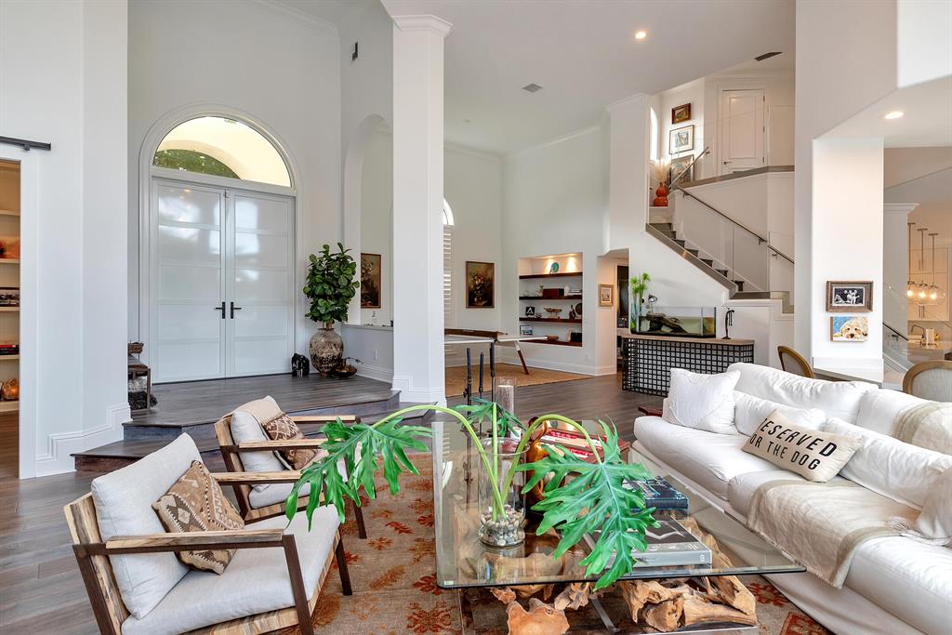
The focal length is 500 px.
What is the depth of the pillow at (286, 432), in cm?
310.0
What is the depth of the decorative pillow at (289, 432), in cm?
310.0
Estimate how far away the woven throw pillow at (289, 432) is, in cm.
310.0
